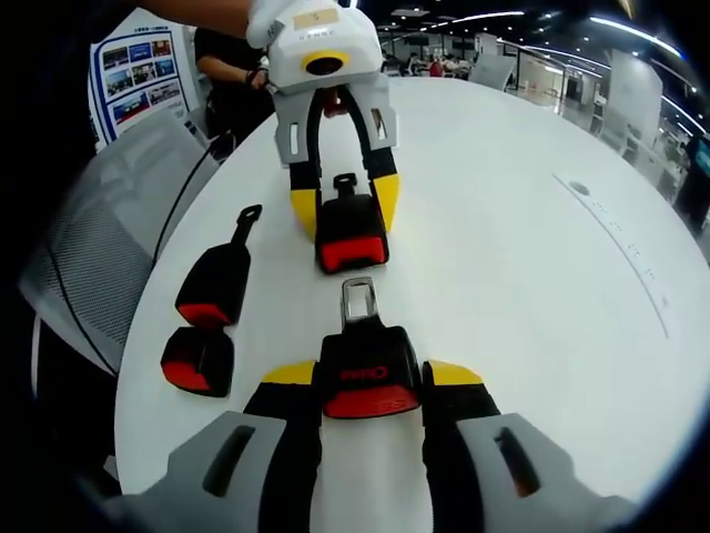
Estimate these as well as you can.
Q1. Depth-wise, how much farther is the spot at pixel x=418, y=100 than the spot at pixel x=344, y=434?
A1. About 19.6 inches

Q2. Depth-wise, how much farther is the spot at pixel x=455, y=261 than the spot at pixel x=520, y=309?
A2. About 1.4 inches

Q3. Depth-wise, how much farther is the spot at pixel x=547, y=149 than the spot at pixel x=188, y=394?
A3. About 8.3 inches

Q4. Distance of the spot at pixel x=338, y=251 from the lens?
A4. About 6.3 inches

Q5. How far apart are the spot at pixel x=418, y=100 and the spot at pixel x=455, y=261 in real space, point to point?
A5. About 26.4 inches

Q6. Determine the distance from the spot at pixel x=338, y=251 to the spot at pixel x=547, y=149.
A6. About 19.0 inches

